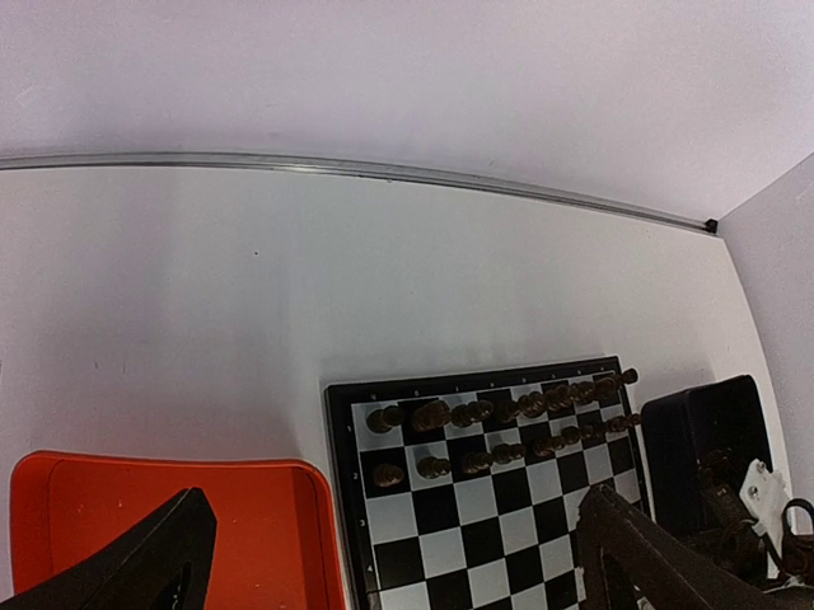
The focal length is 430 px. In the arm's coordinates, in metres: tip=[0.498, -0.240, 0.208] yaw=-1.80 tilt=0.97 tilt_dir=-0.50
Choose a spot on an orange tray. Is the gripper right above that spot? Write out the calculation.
Orange tray: at (74, 502)
Spot straight below the gripper: (285, 506)
Error right in the picture ≈ -0.143 m
Error up in the picture ≈ -0.020 m
Picture right, in the arm's axes = (cos(yaw), sin(yaw)) = (cos(-1.80), sin(-1.80)) = (-0.227, -0.974)
Picture up, in the arm's axes = (-sin(yaw), cos(yaw)) = (0.974, -0.227)
Move = error right × picture right + error up × picture up = -0.143 × (-0.227, -0.974) + (-0.020) × (0.974, -0.227) = (0.013, 0.144) m
New position = tip + move = (0.498, -0.240) + (0.013, 0.144) = (0.511, -0.096) m
Distance to move = √(0.013² + 0.144²) = 0.145 m
Lined up (within 0.02 m)? 0.145 ≥ 0.02, so no
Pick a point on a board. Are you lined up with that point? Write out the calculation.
Board: at (459, 540)
Spot straight below the gripper: (285, 506)
Error right in the picture ≈ 0.117 m
Error up in the picture ≈ -0.023 m
Picture right, in the arm's axes = (cos(yaw), sin(yaw)) = (cos(-1.80), sin(-1.80)) = (-0.227, -0.974)
Picture up, in the arm's axes = (-sin(yaw), cos(yaw)) = (0.974, -0.227)
Move = error right × picture right + error up × picture up = 0.117 × (-0.227, -0.974) + (-0.023) × (0.974, -0.227) = (-0.049, -0.109) m
New position = tip + move = (0.498, -0.240) + (-0.049, -0.109) = (0.449, -0.349) m
Distance to move = √((-0.049)² + (-0.109)²) = 0.120 m
Lined up (within 0.02 m)? 0.120 ≥ 0.02, so no
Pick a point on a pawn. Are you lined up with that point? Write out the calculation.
Pawn: at (430, 467)
Spot straight below the gripper: (285, 506)
Error right in the picture ≈ 0.087 m
Error up in the picture ≈ 0.028 m
Picture right, in the arm's axes = (cos(yaw), sin(yaw)) = (cos(-1.80), sin(-1.80)) = (-0.227, -0.974)
Picture up, in the arm's axes = (-sin(yaw), cos(yaw)) = (0.974, -0.227)
Move = error right × picture right + error up × picture up = 0.087 × (-0.227, -0.974) + 0.028 × (0.974, -0.227) = (0.008, -0.091) m
New position = tip + move = (0.498, -0.240) + (0.008, -0.091) = (0.506, -0.331) m
Distance to move = √(0.008² + (-0.091)²) = 0.091 m
Lined up (within 0.02 m)? 0.091 ≥ 0.02, so no
